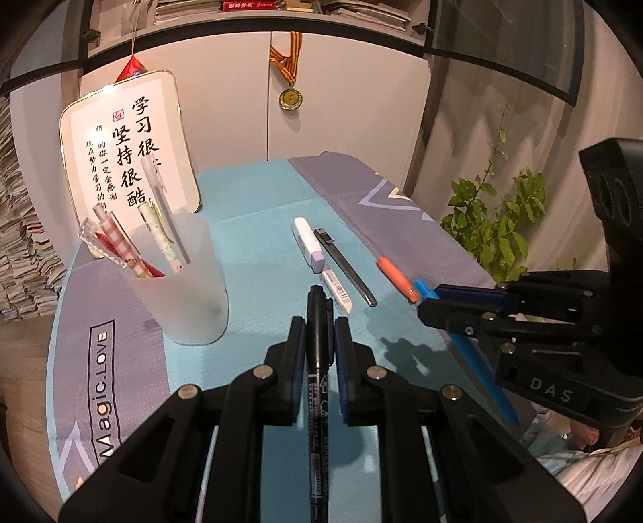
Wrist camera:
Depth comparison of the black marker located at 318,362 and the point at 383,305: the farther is the point at 383,305.
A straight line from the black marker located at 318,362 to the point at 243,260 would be 8 in long.
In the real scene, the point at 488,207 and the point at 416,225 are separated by 17 in, point to point.
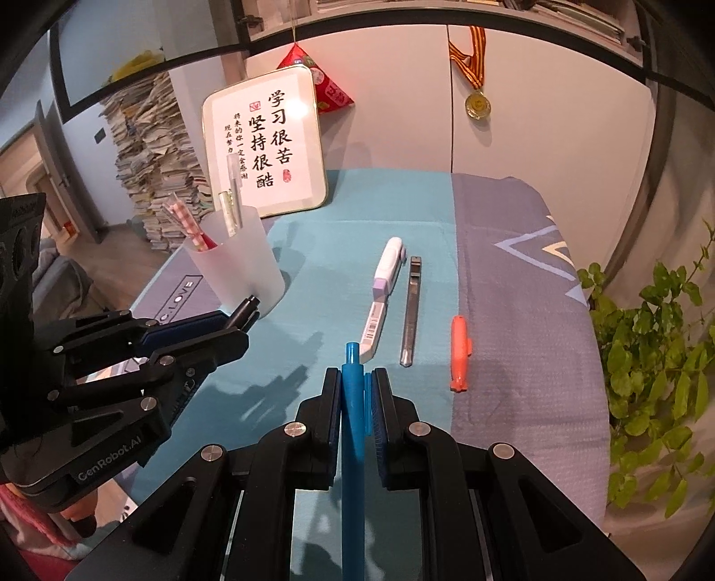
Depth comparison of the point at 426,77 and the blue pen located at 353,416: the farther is the point at 426,77.
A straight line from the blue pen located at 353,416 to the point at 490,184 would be 18 in long.
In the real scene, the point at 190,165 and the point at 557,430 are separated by 50 in, point to point.
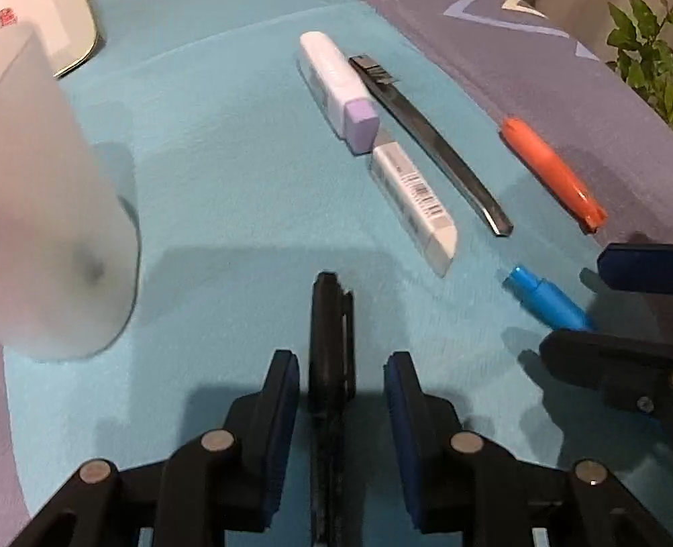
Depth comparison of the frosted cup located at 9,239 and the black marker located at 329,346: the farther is the black marker.
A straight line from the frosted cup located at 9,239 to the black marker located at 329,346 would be 4 in long.
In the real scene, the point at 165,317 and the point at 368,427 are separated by 3 in, point to point.
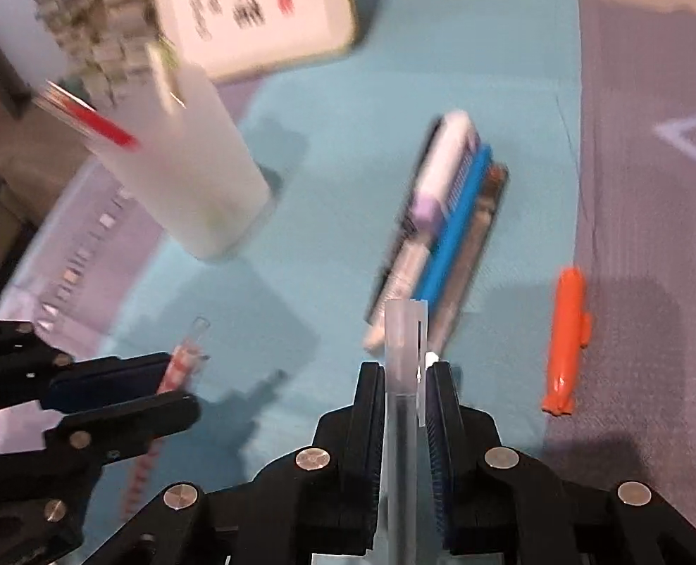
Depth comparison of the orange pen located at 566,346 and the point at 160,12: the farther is the point at 160,12.
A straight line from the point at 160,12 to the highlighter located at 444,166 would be 13 in long.
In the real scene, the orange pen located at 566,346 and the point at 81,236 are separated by 14 in, point to point.
